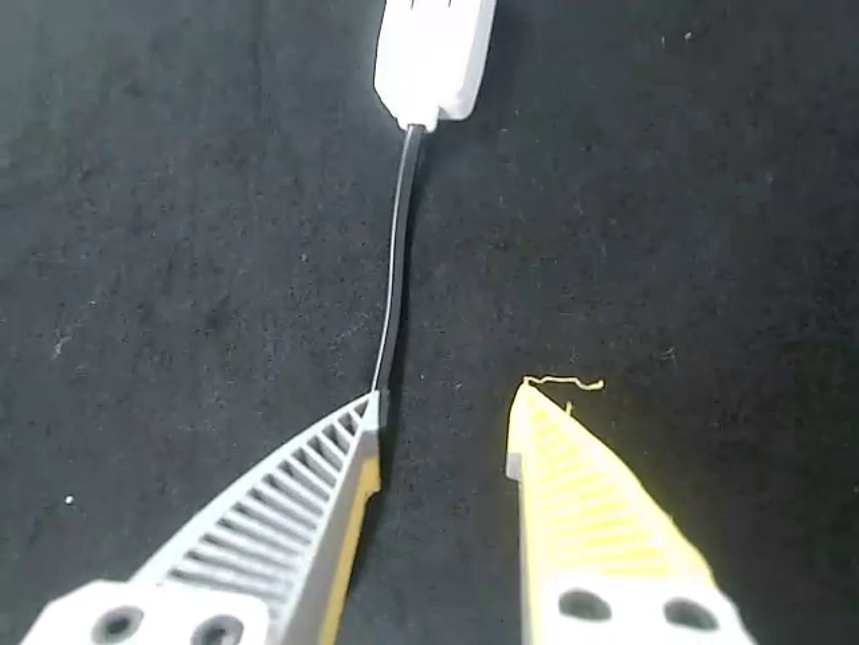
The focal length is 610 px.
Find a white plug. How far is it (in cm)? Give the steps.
Location: (434, 40)
Edges: (378, 56), (483, 68)
Span in the image = sqrt((483 - 378)^2 + (68 - 56)^2) = 106 px
Actual span: about 3.2 cm
Distance = focal length * actual span / span in the image = 610 * 3.2 / 106 = 18.4 cm
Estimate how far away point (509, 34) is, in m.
0.198
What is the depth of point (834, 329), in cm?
14.7
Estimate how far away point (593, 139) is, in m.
0.178
